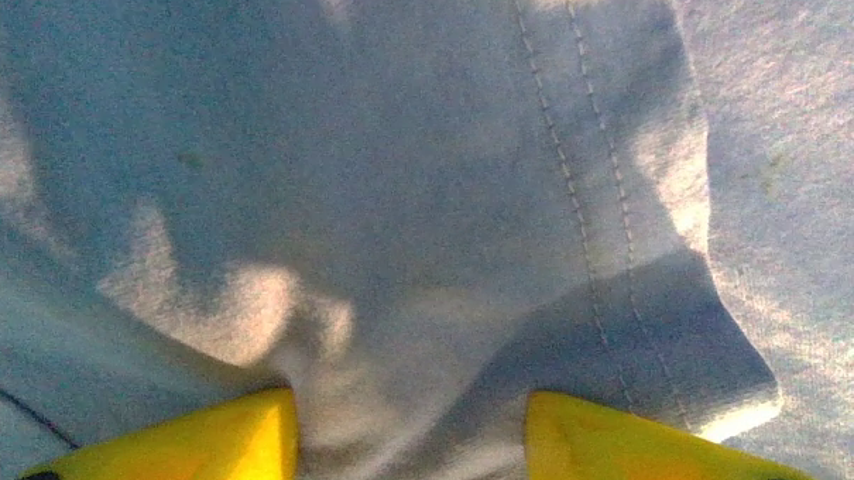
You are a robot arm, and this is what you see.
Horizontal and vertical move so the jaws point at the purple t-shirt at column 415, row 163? 0.1cm to the right, then 4.4cm up.
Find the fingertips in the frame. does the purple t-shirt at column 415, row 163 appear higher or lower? Higher.
